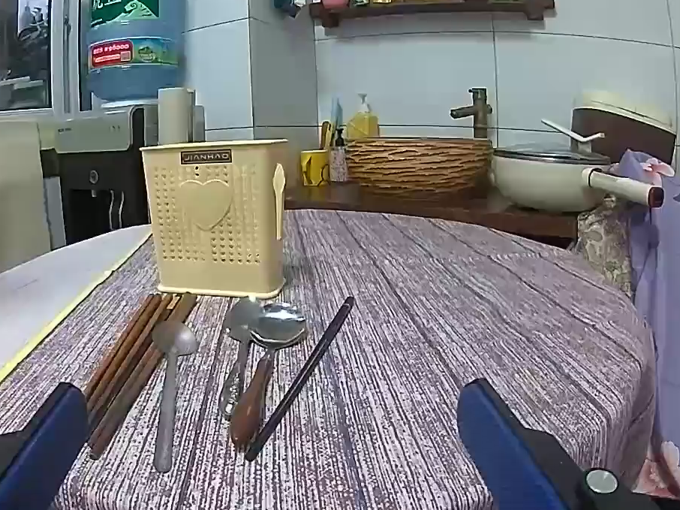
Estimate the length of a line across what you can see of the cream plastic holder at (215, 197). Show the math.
True size ≈ 13.4 cm
Edges: (151, 218), (281, 218)
Apparent size = 281 - 151 = 130 px
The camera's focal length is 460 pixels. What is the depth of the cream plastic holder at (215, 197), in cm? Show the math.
Distance = focal length * true size / apparent size = 460 * 13.4 / 130 = 47.4 cm
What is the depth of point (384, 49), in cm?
131.7
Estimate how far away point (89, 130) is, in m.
1.06
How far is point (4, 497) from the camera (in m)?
0.07
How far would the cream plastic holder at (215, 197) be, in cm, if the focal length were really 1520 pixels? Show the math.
Distance = focal length * true size / apparent size = 1520 * 13.4 / 130 = 156.7 cm
